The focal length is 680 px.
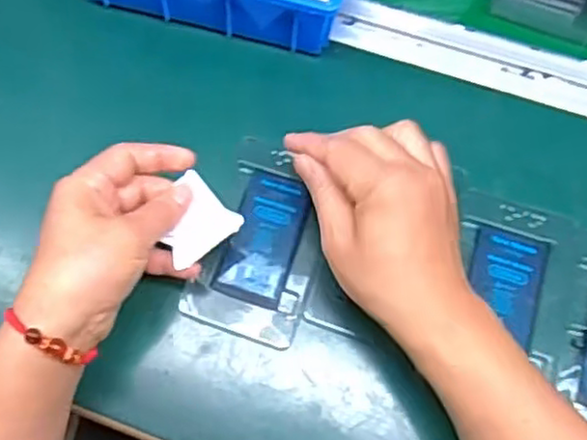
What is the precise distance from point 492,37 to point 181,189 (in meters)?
0.268

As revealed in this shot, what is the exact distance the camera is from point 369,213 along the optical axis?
35.4 cm

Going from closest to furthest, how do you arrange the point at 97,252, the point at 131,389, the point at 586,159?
the point at 97,252 < the point at 131,389 < the point at 586,159

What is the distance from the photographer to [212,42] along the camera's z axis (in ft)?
1.584

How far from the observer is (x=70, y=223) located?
34.9cm

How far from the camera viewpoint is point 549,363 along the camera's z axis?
0.427 m

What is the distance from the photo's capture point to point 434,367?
356 millimetres

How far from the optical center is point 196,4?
46.1 centimetres

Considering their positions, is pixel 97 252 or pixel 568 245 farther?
pixel 568 245

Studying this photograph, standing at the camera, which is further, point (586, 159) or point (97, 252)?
point (586, 159)

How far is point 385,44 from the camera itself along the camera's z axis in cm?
51.0

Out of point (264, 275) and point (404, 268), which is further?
point (264, 275)

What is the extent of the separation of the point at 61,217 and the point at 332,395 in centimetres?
19.5

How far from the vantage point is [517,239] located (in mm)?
449

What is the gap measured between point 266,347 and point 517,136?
223mm

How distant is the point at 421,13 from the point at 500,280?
223mm

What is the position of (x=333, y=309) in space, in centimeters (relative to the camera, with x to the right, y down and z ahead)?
(2.4, 5.6, 43.7)

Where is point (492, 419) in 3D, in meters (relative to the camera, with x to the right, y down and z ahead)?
(0.096, 0.097, 0.350)

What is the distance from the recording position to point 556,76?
0.500 m

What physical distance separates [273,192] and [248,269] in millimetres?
55

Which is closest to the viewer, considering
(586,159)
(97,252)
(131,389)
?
(97,252)

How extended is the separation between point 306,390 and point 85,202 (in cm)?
17.7

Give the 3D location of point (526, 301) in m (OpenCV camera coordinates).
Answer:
(0.142, 0.050, 0.439)
